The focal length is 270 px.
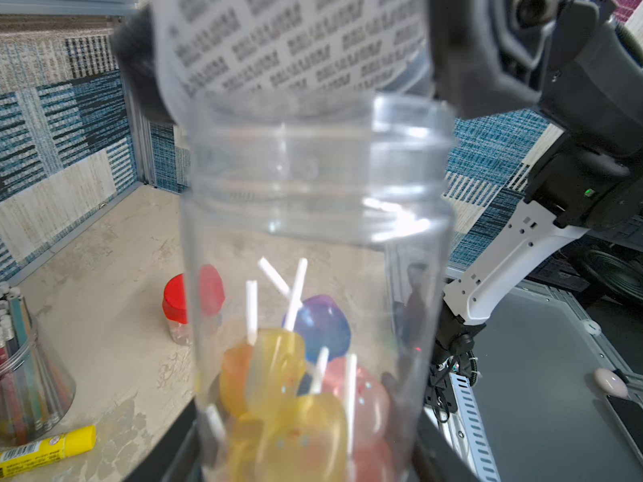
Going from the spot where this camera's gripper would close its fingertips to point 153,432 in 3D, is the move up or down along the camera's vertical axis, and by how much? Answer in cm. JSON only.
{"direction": "down", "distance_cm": 18.8}

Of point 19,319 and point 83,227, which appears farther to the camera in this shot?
point 83,227

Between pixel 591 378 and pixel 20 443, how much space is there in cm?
100.0

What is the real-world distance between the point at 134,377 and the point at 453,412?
0.515m

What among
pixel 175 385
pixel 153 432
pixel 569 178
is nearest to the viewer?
pixel 569 178

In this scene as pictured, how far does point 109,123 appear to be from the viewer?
0.578 metres

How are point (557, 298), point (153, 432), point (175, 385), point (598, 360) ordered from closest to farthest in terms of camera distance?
point (153, 432) < point (175, 385) < point (598, 360) < point (557, 298)

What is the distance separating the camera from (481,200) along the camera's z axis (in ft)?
2.234

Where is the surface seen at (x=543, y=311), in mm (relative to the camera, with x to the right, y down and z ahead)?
(587, 175, 760)

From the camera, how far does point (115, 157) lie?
0.622 m

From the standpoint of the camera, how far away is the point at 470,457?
44.5cm

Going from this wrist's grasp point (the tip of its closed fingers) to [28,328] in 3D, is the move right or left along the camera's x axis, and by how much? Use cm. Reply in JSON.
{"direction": "left", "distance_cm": 28.2}

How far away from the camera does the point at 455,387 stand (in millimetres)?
521

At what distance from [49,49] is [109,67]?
5.13 inches

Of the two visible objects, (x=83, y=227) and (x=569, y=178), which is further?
(x=83, y=227)

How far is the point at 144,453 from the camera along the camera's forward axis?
33.1 cm

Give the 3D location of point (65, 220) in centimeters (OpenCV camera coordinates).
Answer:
(-53.4, -4.0, 53.1)

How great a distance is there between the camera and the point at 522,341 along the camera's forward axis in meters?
0.655

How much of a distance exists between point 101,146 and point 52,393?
49.2cm

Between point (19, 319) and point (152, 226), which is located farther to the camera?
point (152, 226)

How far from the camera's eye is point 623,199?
29.5cm

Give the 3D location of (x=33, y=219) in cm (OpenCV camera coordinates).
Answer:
(-53.1, -3.7, 46.6)

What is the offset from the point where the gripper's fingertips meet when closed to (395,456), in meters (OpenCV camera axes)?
(0.023, -0.001, -0.031)

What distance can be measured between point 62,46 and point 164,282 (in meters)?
0.421

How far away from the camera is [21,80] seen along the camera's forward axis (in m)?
0.388

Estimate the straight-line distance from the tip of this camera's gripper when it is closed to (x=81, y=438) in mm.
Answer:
385

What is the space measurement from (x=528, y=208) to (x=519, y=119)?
31.9 centimetres
